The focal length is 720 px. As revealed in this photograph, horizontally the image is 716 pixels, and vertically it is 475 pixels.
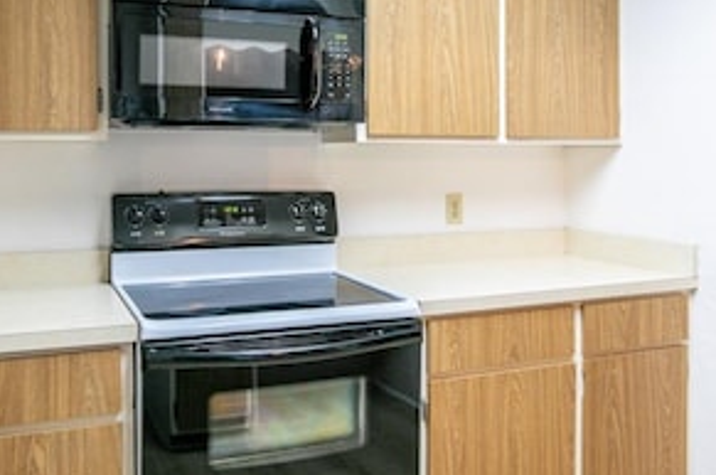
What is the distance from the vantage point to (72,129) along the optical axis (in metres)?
1.90

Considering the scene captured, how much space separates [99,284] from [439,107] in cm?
122

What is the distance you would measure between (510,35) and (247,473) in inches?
63.7

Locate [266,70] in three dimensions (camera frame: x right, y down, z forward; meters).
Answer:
(-0.27, -0.49, 2.03)

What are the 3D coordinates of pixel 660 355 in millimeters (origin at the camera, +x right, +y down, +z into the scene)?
(985, 371, 2517)

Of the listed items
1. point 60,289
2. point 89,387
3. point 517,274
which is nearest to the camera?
point 89,387

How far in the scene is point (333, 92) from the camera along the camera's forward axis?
211 cm

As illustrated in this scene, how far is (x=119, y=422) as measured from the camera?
179cm

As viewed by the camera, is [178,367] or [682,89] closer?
[178,367]

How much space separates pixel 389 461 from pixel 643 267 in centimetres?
121

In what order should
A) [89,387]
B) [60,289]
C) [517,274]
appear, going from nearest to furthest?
[89,387] → [60,289] → [517,274]

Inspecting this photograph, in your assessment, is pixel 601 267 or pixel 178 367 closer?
pixel 178 367

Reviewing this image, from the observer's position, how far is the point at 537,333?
2284 mm

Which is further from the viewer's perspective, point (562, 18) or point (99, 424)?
point (562, 18)

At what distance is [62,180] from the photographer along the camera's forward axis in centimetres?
216

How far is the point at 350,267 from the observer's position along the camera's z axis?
2605 millimetres

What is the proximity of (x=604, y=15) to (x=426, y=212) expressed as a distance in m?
0.97

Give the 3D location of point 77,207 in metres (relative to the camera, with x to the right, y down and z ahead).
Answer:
(-0.88, -0.10, 2.19)

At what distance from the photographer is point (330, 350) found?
1.92 m

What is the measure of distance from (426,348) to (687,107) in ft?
4.04

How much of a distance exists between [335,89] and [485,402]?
1.02m

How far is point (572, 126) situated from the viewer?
2629mm

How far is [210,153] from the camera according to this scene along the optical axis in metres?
2.34
